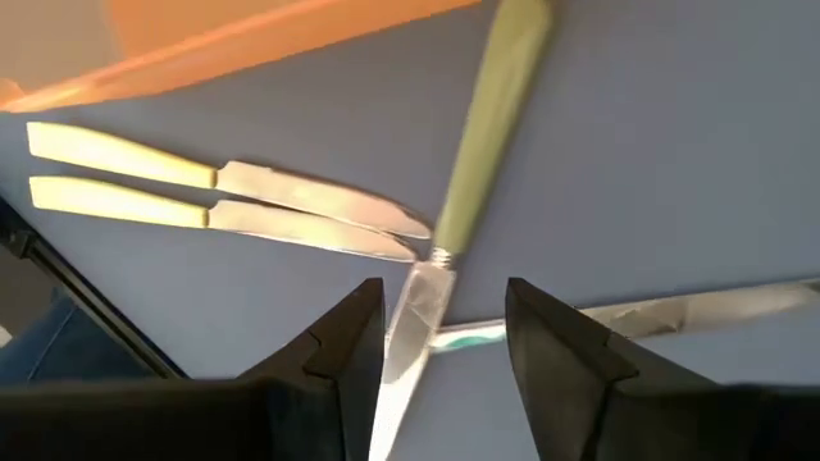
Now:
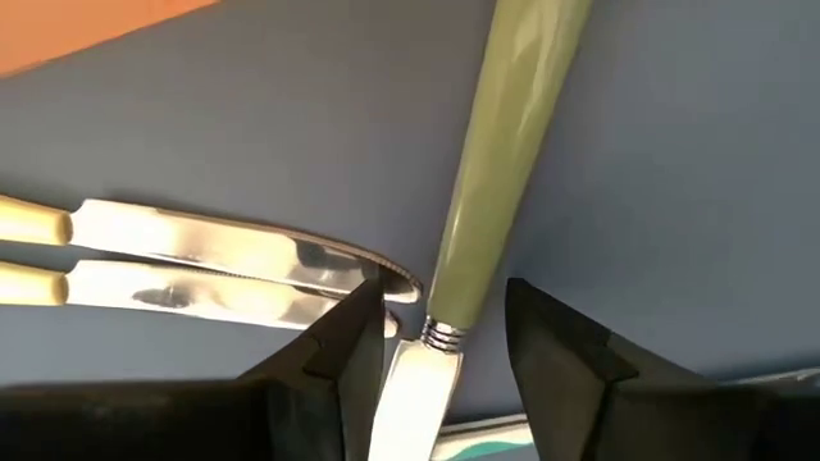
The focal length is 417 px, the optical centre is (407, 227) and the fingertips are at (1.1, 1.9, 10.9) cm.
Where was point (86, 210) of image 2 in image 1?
[228, 168]
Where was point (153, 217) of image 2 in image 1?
[270, 174]
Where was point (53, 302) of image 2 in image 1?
[200, 226]
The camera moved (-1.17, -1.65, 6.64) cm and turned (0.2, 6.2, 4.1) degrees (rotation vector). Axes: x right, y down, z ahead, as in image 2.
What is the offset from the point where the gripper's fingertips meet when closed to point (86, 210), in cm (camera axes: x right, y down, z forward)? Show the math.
Match in image 1: (228, 168)
Lens distortion: small
Corrected for the turn = (228, 168) rotated by (-0.2, -6.2, -4.1) degrees = (168, 182)
Shift in x = 168 - 86 = 82 px
Pixels from centre = 168 - 407 = -239 px
Depth = (focal length · move right - pixels from centre · move ahead) / shift = (417 · (-1.17) - (-239) · 6.64) / 82 = (-487.89 - (-1586.96)) / 82 = 1099.07 / 82 = 13.4 cm
Right of the camera = (x - centre x) · depth / focal length = (86 - 407) · 13.4 / 417 = -10.3 cm
Down from the camera = (y - centre y) · depth / focal length = (210 - 227) · 13.4 / 417 = -0.5 cm
From the fingertips = (right, down, depth) - fingertips = (-10.3, -0.5, 13.4) - (1.1, 1.9, 10.9) = (-11.4, -2.4, 2.5) cm
Would the fingertips close on that exact spot? no
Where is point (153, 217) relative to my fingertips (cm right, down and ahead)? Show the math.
Match in image 1: (270, 174)
Lens distortion: small
Corrected for the turn = (270, 174) rotated by (-0.2, -6.2, -4.1) degrees = (214, 185)
Shift in x = 214 - 153 = 61 px
Pixels from centre = 214 - 407 = -193 px
Depth = (focal length · move right - pixels from centre · move ahead) / shift = (417 · (-1.17) - (-193) · 6.64) / 61 = (-487.89 - (-1281.52)) / 61 = 793.63 / 61 = 13.0 cm
Right of the camera = (x - centre x) · depth / focal length = (153 - 407) · 13.0 / 417 = -7.9 cm
Down from the camera = (y - centre y) · depth / focal length = (217 - 227) · 13.0 / 417 = -0.3 cm
From the fingertips = (right, down, depth) - fingertips = (-7.9, -0.3, 13.0) - (1.1, 1.9, 10.9) = (-9.0, -2.2, 2.1) cm
Would the fingertips close on that exact spot? no
